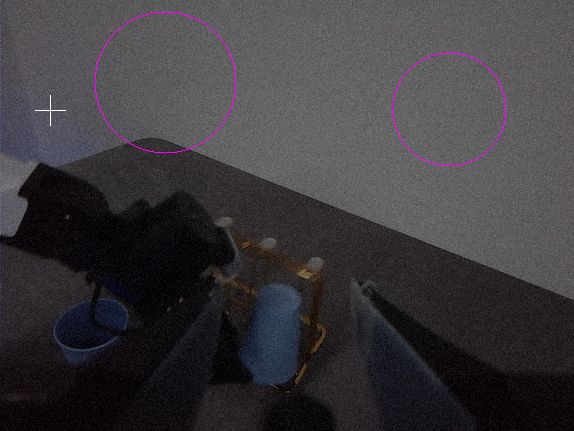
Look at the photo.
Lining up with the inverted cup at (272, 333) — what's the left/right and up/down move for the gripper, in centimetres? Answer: 2.7 centimetres left; 24.6 centimetres down
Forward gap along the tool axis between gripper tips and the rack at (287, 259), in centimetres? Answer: approximately 36.6 centimetres
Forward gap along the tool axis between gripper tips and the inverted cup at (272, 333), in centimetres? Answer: approximately 30.8 centimetres
